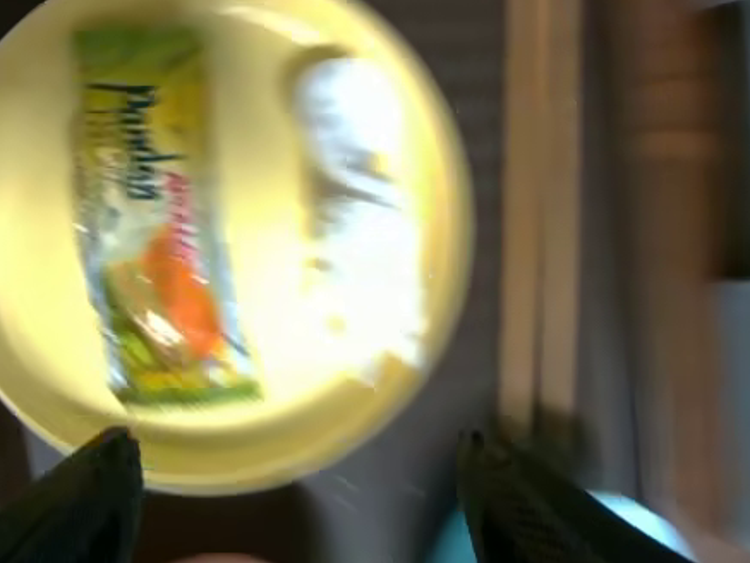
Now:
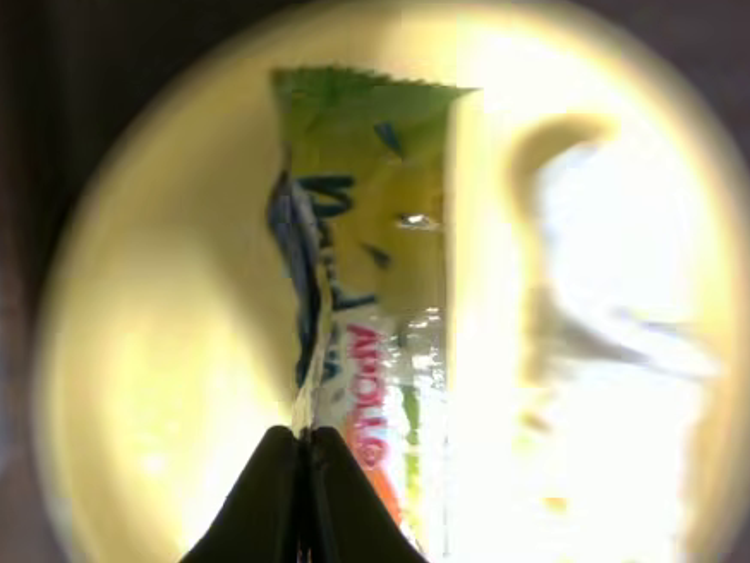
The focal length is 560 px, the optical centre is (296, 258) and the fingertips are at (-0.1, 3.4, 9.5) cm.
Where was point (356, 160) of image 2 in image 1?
[153, 76]
